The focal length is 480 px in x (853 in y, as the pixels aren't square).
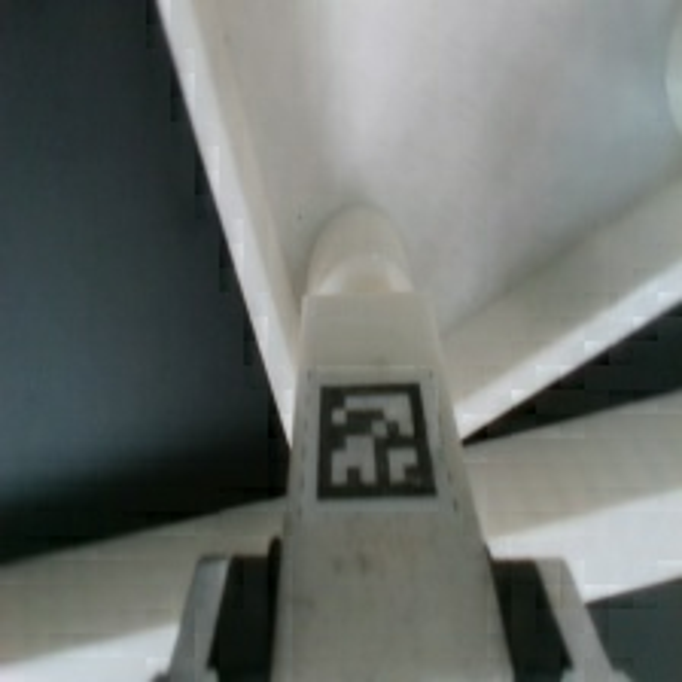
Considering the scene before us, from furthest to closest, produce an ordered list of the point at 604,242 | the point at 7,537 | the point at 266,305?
the point at 7,537 > the point at 604,242 > the point at 266,305

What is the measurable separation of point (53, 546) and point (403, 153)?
14.7 cm

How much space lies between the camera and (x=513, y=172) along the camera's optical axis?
5.88 inches

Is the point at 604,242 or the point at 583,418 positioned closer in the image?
the point at 604,242

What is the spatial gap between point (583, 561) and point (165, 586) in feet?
0.438

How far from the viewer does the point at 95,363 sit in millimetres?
159

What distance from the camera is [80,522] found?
173 mm

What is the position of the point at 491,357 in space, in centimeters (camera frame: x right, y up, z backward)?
(4.6, -0.4, -15.3)

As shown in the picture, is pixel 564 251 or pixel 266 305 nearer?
pixel 266 305

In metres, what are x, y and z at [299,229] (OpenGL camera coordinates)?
(-0.014, 0.019, -0.150)

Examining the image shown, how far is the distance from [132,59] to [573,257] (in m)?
0.138

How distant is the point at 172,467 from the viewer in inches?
6.71

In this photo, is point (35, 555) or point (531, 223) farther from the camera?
point (35, 555)

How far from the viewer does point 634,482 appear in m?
0.156

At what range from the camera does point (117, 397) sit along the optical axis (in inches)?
6.40

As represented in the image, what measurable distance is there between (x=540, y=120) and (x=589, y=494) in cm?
6.9

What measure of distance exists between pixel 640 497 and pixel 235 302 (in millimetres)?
134

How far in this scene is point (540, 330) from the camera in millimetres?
147

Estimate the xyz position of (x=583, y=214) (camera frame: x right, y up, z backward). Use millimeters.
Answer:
(76, 22, -154)

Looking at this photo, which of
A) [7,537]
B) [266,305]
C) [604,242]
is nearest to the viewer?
[266,305]

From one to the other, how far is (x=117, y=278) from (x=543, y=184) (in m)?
0.135

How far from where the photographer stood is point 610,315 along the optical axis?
138 millimetres

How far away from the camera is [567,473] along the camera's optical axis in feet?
0.531
